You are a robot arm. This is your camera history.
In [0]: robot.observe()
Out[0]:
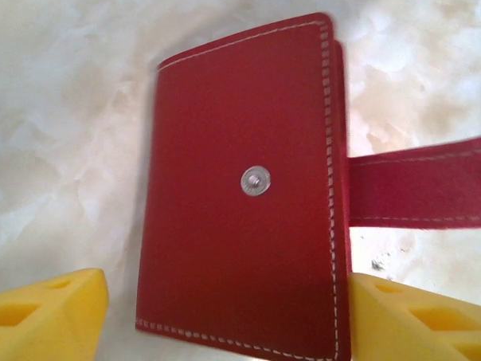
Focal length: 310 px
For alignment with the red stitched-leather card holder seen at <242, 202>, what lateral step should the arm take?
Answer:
Lining my fingers up with the red stitched-leather card holder seen at <242, 202> takes a sideways move of 0.6 cm right.
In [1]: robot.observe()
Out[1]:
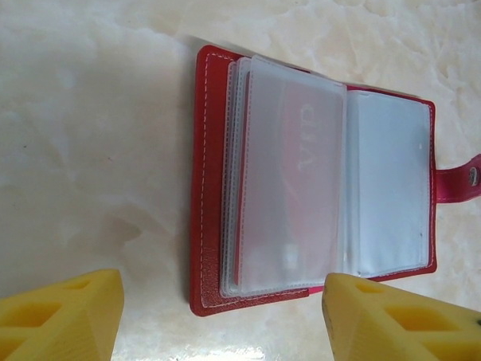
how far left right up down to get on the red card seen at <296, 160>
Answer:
To point right at the red card seen at <296, 160>, I need to shift 3.2 cm right and 1.7 cm up.
